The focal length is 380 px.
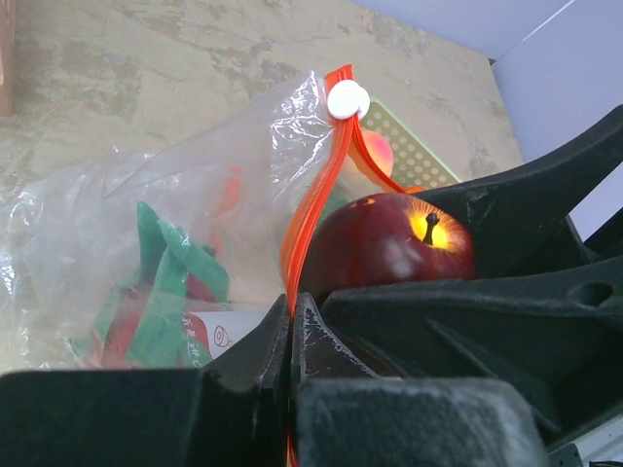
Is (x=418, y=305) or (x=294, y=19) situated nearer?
(x=418, y=305)

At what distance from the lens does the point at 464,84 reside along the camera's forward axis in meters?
0.74

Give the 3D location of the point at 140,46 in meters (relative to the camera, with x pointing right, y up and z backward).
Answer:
(-0.196, 0.212, -0.416)

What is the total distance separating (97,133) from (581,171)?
0.39 meters

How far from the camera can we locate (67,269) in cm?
30.3

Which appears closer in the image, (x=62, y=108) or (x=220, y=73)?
(x=62, y=108)

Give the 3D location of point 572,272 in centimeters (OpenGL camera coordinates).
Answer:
(7.0, -1.0, -10.2)

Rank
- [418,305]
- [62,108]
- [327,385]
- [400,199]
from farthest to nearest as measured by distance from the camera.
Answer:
[62,108], [400,199], [418,305], [327,385]

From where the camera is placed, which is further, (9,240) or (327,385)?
(9,240)

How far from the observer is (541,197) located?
167 millimetres

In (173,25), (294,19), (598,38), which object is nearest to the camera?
(173,25)

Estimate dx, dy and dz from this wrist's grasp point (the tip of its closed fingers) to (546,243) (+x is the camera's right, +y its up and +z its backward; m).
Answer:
(0.115, 0.022, -0.027)

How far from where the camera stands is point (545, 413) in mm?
111

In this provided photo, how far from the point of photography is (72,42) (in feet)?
1.25

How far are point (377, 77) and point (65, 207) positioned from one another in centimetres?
48.5

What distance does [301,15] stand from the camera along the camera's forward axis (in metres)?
0.57

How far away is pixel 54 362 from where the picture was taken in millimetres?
280

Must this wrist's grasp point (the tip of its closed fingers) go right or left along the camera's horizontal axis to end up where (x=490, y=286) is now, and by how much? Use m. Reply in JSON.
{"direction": "right", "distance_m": 0.059}

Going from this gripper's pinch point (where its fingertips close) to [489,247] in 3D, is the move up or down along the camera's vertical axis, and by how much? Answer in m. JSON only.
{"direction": "up", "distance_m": 0.020}

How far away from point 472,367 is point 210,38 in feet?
1.60

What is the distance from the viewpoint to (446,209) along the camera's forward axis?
18.0 cm

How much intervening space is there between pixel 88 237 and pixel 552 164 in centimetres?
33.7

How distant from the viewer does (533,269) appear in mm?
176

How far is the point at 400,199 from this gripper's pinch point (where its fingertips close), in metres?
0.06

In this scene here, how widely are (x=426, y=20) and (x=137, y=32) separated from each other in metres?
0.54

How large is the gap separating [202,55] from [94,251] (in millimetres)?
273

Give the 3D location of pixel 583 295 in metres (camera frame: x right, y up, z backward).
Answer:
(0.068, -0.015, -0.096)
